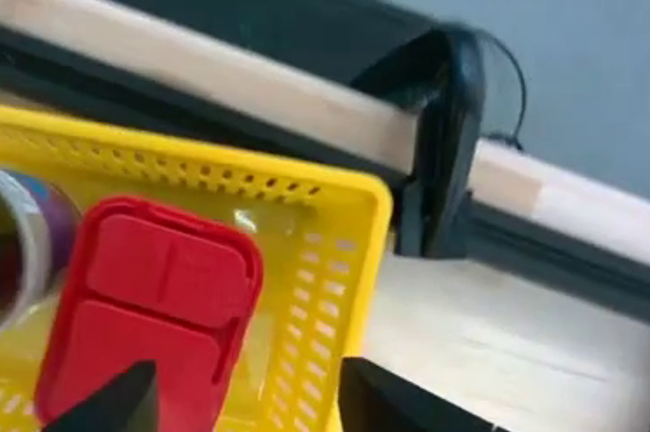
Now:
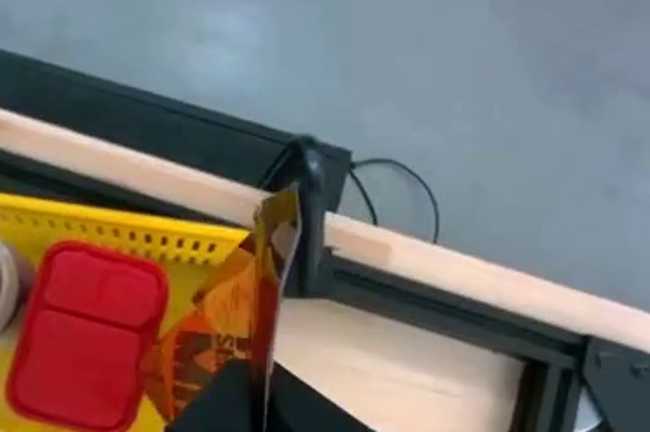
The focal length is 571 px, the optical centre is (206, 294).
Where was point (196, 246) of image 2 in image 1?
[292, 187]
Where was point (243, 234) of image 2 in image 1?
[363, 179]
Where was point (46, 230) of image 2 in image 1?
[87, 157]
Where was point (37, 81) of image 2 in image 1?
out of view
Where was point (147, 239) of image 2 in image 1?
[225, 175]
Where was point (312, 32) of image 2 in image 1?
out of view
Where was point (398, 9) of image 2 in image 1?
out of view
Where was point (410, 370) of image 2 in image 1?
[542, 346]
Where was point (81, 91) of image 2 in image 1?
out of view
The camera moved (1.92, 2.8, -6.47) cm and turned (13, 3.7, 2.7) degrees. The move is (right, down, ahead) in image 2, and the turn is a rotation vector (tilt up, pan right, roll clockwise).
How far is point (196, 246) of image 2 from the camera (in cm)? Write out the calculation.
Match in image 1: (292, 187)
Lens distortion: small
Corrected for the turn = (292, 187) rotated by (-13, -3.7, -2.7) degrees = (251, 315)
Disparity in y = 315 − 246 = 69 px
Pixels from centre = 315 − 294 = 21 px
Depth = (focal length × move down − pixels from centre × move ahead) / disparity = (571 × 2.8 − 21 × (-6.47)) / 69 = (1598.8 − (-135.87)) / 69 = 1734.67 / 69 = 25.1 cm
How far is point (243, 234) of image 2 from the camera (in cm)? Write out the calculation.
Match in image 1: (363, 179)
Lens distortion: small
Corrected for the turn = (363, 179) rotated by (-13, -3.7, -2.7) degrees = (319, 305)
Disparity in x = 319 − 243 = 76 px
Pixels from centre = 319 − 206 = 113 px
Depth = (focal length × move right − pixels from centre × move ahead) / disparity = (571 × 1.92 − 113 × (-6.47)) / 76 = (1096.32 − (-731.11)) / 76 = 1827.43 / 76 = 24.0 cm
